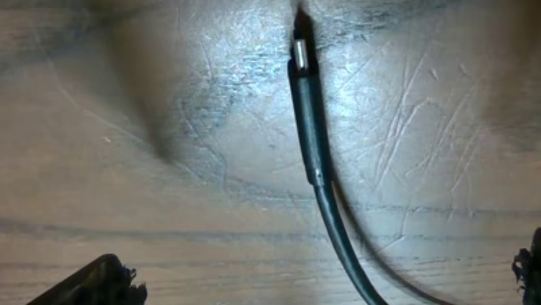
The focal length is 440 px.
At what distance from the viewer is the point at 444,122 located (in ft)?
0.346

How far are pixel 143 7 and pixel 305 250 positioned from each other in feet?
0.288

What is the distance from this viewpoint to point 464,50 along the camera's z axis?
92mm

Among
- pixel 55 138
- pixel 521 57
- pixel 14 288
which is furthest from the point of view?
pixel 14 288

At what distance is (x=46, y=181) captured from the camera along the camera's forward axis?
0.126 meters

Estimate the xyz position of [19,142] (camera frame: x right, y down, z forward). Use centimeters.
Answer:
(-6.3, -0.3, 11.7)

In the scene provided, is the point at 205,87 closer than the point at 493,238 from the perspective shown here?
Yes

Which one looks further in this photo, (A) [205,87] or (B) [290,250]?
(B) [290,250]

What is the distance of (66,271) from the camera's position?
0.507 feet

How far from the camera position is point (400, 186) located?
121 mm

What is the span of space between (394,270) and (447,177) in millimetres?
44

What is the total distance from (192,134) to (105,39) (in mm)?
30

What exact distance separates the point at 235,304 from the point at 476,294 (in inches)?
3.44

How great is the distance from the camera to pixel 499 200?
0.123m

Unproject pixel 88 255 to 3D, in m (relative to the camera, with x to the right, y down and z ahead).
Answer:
(-0.058, 0.033, 0.148)

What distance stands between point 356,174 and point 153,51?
61 mm

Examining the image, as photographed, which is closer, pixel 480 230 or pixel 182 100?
pixel 182 100

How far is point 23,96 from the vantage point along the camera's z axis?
0.108 metres

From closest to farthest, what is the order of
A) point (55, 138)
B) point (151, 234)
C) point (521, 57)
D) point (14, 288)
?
point (521, 57)
point (55, 138)
point (151, 234)
point (14, 288)

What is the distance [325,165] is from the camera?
0.115m

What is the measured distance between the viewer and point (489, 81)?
0.319 feet

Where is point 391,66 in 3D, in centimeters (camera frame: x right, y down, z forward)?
(2.8, -1.9, 9.6)

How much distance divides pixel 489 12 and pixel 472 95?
21 mm
